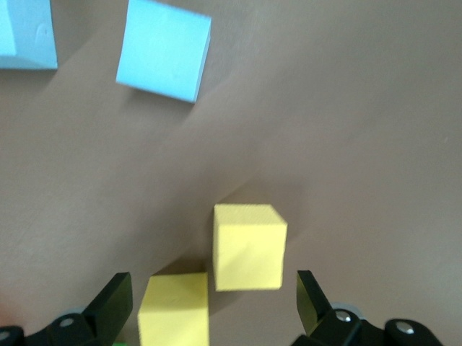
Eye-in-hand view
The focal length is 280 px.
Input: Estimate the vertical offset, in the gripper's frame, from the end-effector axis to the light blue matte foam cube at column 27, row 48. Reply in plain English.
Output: In the tool frame, the vertical correction needed to align with the light blue matte foam cube at column 27, row 48 is 14.9 cm up.
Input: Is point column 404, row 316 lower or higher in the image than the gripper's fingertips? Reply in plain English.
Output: In the image, point column 404, row 316 appears lower than the gripper's fingertips.
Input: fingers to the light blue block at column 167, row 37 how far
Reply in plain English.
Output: The gap from the gripper tips to the light blue block at column 167, row 37 is around 17.0 cm.
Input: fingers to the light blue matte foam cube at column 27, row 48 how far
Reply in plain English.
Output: The gap from the gripper tips to the light blue matte foam cube at column 27, row 48 is around 21.9 cm.
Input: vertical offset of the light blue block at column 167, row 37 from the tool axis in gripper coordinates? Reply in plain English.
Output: The up/down offset of the light blue block at column 167, row 37 from the tool axis, in the gripper frame, is 15.5 cm up.
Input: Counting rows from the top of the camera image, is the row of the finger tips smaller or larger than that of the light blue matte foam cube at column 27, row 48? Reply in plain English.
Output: The row number is larger for the finger tips.
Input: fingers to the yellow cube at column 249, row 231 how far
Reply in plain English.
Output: The gap from the gripper tips to the yellow cube at column 249, row 231 is around 8.3 cm.
